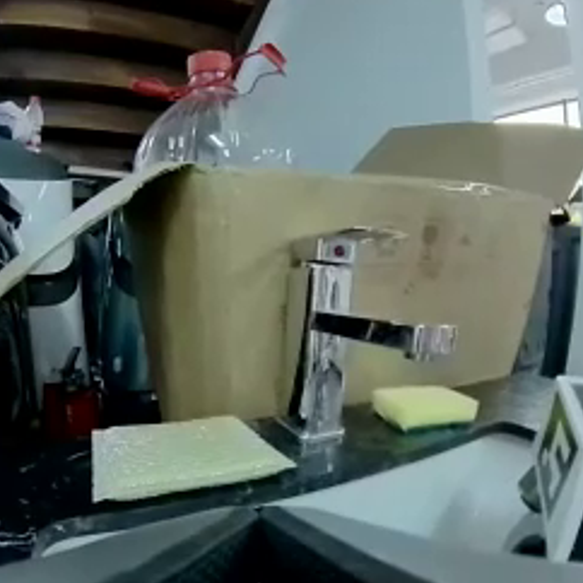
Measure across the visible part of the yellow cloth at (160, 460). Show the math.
True size: about 12.7 cm
Endpoints: (91, 468), (276, 448)
Size in the image = sqrt((276 - 91)^2 + (468 - 448)^2) = 186 px
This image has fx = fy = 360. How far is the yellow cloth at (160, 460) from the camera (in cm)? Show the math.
Distance = focal length * true size / size in the image = 360 * 12.7 / 186 = 24.6 cm
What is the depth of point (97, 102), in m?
1.70
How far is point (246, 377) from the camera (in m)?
0.34
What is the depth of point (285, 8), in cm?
141.2
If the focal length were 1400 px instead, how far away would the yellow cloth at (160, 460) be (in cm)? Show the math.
Distance = focal length * true size / size in the image = 1400 * 12.7 / 186 = 95.6 cm
